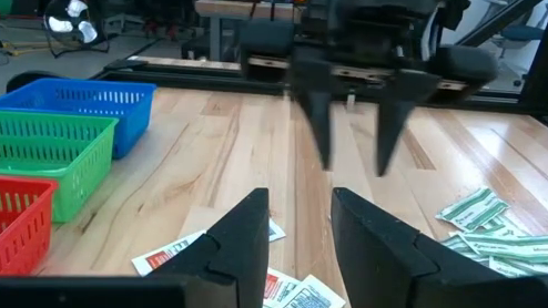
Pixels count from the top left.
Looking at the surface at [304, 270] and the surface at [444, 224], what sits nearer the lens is the surface at [304, 270].
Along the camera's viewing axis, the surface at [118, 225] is 30 centimetres out.
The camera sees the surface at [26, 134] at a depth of 37 centimetres.
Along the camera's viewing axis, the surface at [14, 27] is 417 centimetres out.
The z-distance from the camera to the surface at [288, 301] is 25 centimetres.
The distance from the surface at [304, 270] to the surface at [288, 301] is 3 centimetres.
